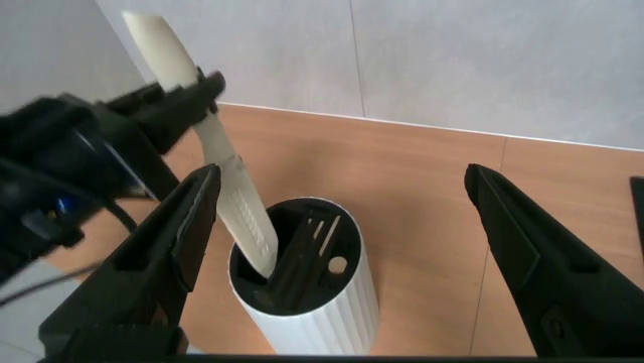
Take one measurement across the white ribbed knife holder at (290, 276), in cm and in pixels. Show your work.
True size ≈ 14.9 cm
Edge pixels: (229, 276), (370, 276)
Size in pixels = 370 − 229 = 141 px
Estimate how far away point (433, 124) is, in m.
0.745
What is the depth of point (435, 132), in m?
0.741
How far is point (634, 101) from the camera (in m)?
0.545
